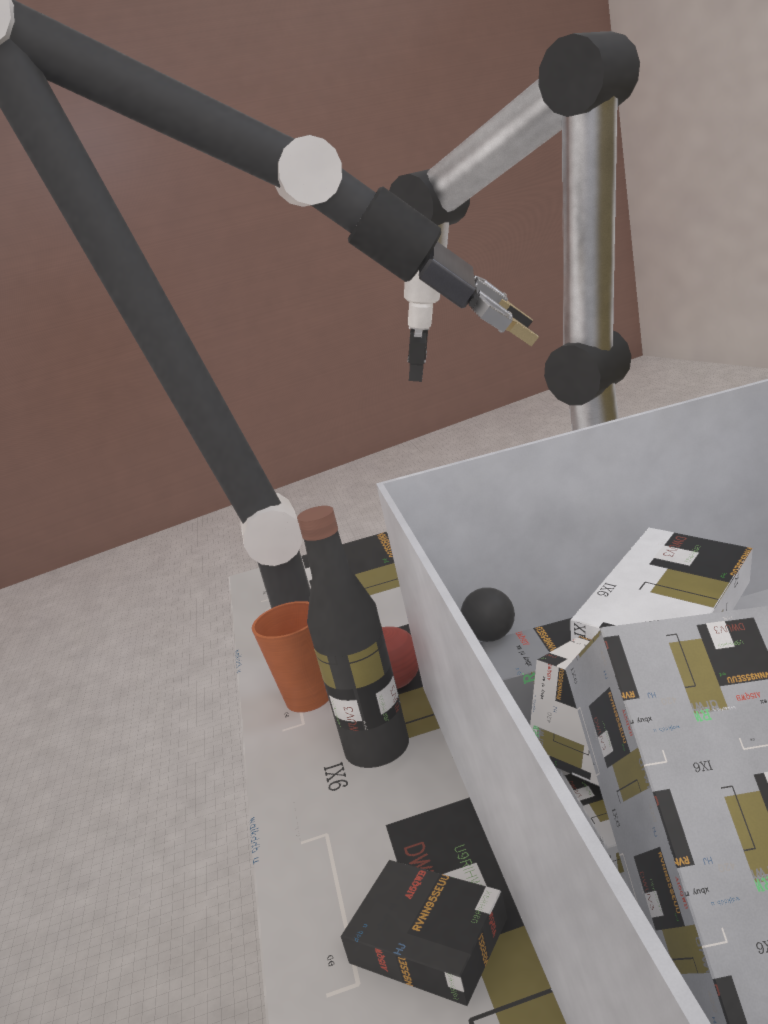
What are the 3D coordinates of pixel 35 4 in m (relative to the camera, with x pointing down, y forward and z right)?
(-1.922, 3.093, -1.320)

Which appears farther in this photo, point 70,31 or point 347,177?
point 347,177

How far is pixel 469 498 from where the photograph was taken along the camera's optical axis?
738 mm

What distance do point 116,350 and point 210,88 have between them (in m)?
1.17

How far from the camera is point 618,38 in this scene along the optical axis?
89.7 centimetres

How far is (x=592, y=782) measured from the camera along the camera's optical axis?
1.897 feet

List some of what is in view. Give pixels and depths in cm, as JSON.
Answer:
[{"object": "box", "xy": [426, 930], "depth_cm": 51.4}, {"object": "bottle", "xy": [351, 649], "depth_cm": 66.7}]

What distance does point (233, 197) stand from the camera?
3588mm

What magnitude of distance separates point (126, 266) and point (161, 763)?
165.1 cm

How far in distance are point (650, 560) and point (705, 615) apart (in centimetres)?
30.7

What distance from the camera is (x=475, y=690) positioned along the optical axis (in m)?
0.47

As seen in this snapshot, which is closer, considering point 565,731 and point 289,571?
point 565,731

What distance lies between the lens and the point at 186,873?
1.74 m

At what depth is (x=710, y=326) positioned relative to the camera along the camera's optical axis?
433.9 centimetres

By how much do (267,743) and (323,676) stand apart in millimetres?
128

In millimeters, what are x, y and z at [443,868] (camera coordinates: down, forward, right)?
(258, 591, 43)

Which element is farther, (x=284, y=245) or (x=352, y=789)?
(x=284, y=245)

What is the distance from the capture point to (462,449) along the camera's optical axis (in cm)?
395.9
